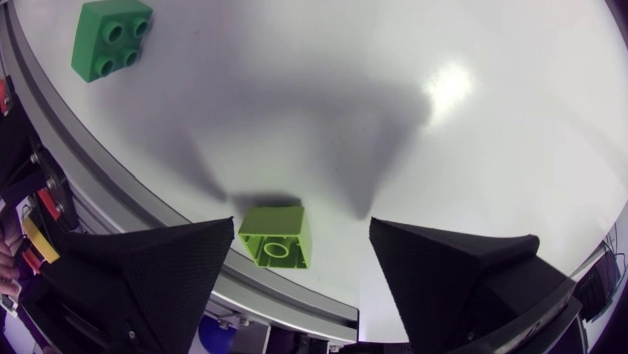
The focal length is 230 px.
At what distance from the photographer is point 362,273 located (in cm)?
16.1

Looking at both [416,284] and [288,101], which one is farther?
[288,101]

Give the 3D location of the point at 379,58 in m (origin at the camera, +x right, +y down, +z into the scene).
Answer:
(0.025, -0.044, 0.075)

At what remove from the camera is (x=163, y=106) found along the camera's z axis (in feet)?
0.30

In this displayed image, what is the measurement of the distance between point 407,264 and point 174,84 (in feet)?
0.41

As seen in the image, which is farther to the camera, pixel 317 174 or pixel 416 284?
pixel 317 174

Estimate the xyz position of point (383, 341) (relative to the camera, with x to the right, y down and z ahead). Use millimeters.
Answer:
(123, 289, 310)

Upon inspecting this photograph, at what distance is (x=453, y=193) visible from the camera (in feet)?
0.36

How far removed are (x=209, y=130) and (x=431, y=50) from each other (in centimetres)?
10.4

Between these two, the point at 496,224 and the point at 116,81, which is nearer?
the point at 116,81

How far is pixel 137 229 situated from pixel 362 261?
15.2 cm

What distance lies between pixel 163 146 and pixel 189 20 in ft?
0.23

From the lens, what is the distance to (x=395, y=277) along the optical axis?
8.2cm

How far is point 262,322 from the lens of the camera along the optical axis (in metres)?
0.14

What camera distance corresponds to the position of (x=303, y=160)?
0.10 metres

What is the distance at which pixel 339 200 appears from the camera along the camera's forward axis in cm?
11.8

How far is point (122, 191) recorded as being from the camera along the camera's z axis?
113 millimetres
